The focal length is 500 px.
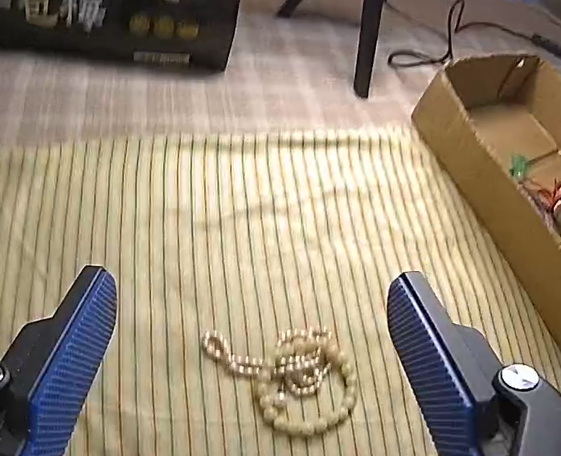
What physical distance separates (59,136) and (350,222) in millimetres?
220

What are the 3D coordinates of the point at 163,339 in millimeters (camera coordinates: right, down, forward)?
(-67, 66, 279)

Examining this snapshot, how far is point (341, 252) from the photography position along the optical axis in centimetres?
33.9

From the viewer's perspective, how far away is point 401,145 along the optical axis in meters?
0.400

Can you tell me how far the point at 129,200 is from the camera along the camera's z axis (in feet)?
1.045

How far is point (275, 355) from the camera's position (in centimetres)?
28.2

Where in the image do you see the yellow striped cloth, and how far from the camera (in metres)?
(5, 254), 0.276 metres

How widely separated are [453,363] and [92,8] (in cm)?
36.8

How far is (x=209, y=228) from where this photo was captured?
32.4cm

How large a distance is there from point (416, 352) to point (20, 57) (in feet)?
1.305

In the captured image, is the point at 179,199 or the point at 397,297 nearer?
the point at 397,297

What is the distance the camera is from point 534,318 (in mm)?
342

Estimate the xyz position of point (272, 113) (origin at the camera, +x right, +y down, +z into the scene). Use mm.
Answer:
(-6, -92, 394)

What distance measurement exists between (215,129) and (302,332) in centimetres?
17.0

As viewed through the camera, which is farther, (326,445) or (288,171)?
(288,171)

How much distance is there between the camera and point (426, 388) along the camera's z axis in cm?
9.5

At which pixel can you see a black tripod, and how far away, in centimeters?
(374,21), 40.4 centimeters

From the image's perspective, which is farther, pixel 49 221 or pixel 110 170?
pixel 110 170

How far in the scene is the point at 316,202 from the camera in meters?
0.354

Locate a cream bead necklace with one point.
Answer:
(298, 380)
